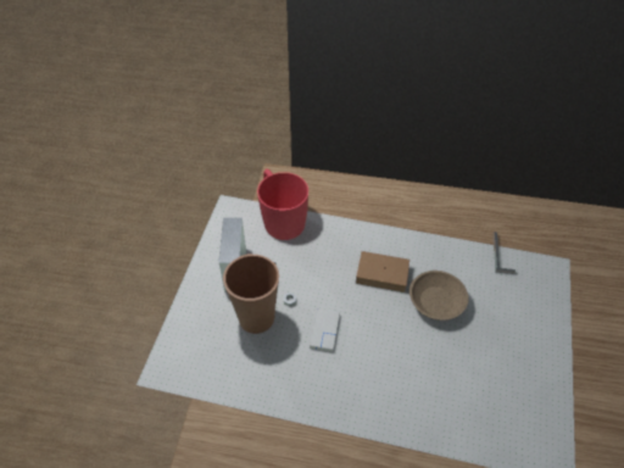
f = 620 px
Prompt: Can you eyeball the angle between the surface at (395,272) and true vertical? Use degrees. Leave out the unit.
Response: 90

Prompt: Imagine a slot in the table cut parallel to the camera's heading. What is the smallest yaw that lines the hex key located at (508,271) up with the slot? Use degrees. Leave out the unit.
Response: 7

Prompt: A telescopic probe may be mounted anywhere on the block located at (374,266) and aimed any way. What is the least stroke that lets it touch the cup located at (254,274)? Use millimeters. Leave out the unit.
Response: 139

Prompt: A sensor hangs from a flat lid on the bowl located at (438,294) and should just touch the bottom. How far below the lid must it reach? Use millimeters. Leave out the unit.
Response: 19

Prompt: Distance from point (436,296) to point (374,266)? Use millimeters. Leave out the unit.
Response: 110

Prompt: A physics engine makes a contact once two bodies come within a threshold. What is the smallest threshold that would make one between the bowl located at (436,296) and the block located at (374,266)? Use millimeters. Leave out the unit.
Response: 7

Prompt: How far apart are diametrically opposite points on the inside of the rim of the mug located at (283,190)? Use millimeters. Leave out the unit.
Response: 81

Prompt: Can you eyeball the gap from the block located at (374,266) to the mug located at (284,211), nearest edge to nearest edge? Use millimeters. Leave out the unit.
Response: 110

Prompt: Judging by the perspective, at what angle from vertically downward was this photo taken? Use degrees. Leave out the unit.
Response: 38

